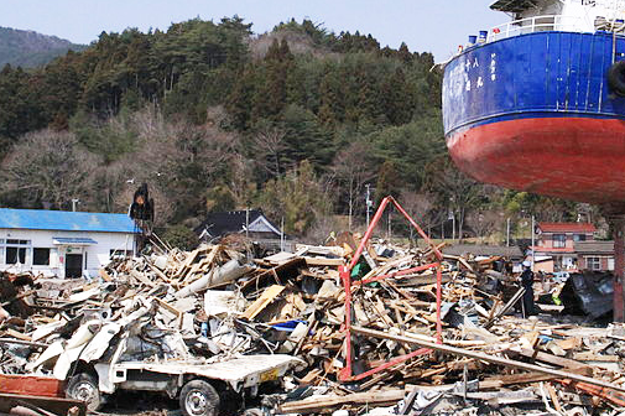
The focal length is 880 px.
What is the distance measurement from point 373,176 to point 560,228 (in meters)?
16.1

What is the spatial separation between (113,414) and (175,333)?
56.9 inches

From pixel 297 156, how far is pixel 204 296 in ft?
201

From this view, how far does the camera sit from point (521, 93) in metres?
20.8

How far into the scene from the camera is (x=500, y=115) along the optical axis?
70.3ft

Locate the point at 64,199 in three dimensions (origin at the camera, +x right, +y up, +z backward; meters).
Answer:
(-19.72, 0.64, -70.66)

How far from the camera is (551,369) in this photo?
442 inches

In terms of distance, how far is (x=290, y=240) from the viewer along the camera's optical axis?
210 ft

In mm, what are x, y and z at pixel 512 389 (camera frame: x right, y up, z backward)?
(2636, -2384, -11433)

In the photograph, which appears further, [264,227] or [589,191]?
[264,227]

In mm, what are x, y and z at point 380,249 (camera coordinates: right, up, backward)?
(1475, -897, -18914)

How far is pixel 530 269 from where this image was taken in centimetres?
2213

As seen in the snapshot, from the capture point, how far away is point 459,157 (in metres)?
24.7

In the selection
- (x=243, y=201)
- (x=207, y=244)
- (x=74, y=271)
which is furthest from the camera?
(x=243, y=201)

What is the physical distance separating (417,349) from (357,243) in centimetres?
531

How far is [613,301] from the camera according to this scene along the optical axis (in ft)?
75.0

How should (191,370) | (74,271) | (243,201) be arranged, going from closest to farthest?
1. (191,370)
2. (74,271)
3. (243,201)

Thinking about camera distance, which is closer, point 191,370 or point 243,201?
point 191,370

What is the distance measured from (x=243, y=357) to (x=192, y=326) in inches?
54.9

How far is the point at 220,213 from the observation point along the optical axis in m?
66.6

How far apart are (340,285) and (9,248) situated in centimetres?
3884

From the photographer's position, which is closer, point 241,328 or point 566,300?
point 241,328

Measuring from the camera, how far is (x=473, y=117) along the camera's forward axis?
2288 centimetres
